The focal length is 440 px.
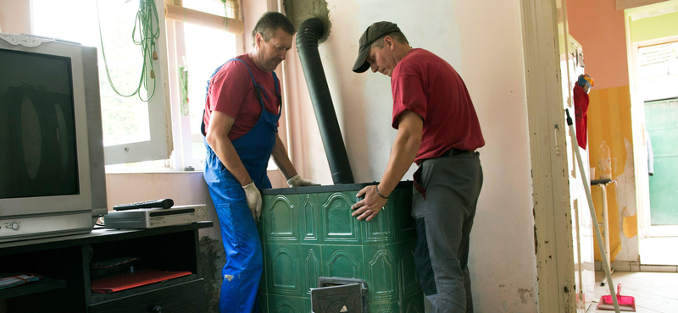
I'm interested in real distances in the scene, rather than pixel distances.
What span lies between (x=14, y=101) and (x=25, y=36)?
0.66 feet

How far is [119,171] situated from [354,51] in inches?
62.8

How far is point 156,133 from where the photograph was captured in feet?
6.08

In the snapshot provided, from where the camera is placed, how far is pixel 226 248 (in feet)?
7.48

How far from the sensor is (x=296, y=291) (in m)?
2.19

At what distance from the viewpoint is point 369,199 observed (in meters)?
1.90

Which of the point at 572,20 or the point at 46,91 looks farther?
the point at 572,20

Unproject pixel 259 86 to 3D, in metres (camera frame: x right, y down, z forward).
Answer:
(-0.42, -0.37, 2.30)

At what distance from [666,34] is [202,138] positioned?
17.7ft

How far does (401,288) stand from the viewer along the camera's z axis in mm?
1982

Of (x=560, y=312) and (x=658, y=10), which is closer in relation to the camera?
(x=560, y=312)

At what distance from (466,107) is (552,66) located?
621 millimetres

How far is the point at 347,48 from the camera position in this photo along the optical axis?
9.59 feet

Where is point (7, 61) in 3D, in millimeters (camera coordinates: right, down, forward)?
(-979, -281, 1285)

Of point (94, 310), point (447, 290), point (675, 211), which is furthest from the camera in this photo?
point (675, 211)

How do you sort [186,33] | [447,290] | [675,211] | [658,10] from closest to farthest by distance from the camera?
[447,290] → [186,33] → [658,10] → [675,211]

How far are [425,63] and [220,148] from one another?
3.39ft

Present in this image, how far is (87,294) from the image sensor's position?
1.27 meters

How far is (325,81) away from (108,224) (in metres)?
1.69

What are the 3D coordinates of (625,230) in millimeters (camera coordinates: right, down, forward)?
(2747, 710, 4172)

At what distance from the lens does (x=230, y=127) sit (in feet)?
7.09

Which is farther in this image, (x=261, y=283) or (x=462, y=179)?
(x=261, y=283)

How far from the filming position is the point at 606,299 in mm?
2996
